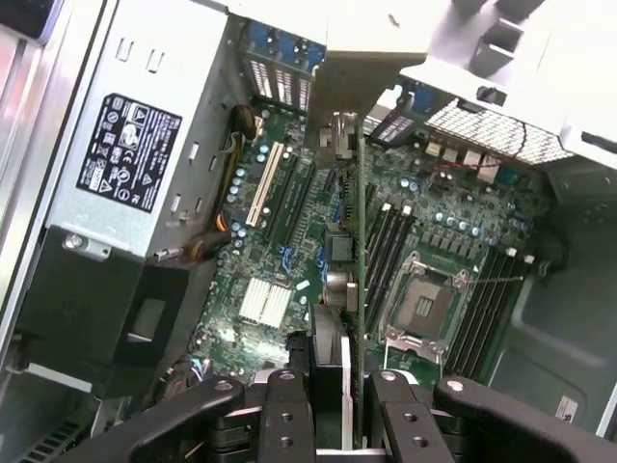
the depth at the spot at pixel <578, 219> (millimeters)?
Close to 350 millimeters.

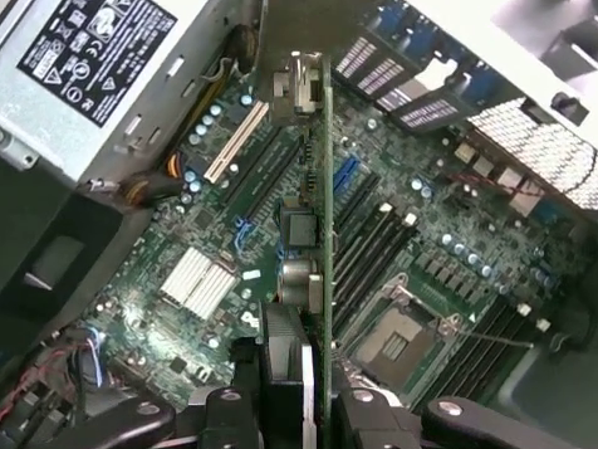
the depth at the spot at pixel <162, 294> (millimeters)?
Close to 374 millimeters.

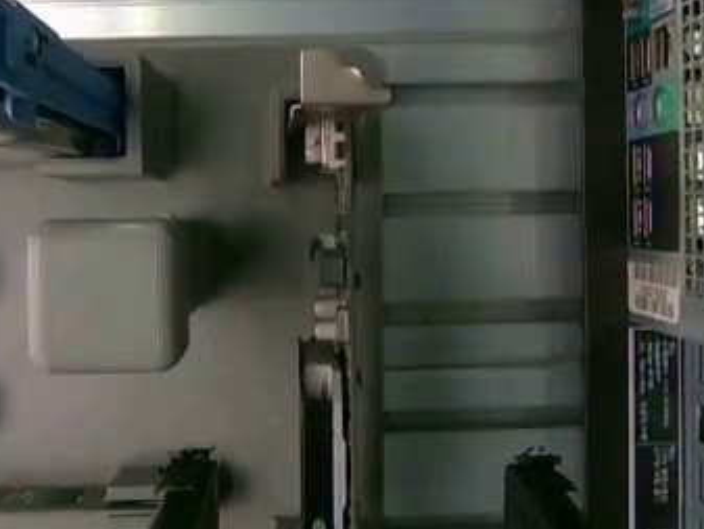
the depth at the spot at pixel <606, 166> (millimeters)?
Close to 285 millimeters.

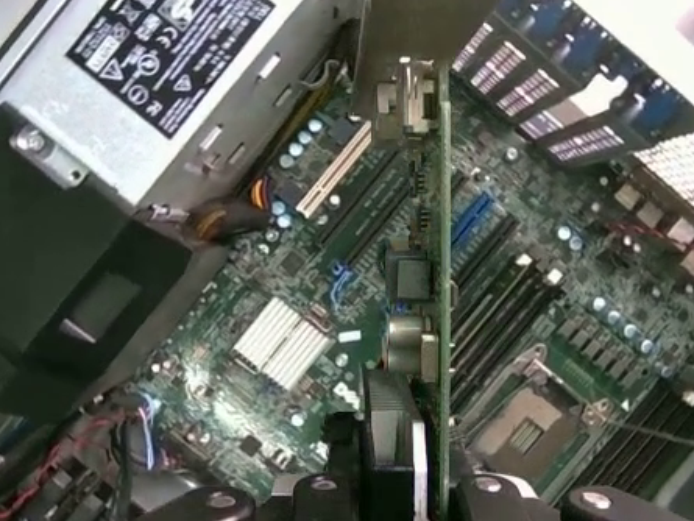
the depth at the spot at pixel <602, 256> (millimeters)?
Close to 377 millimeters.

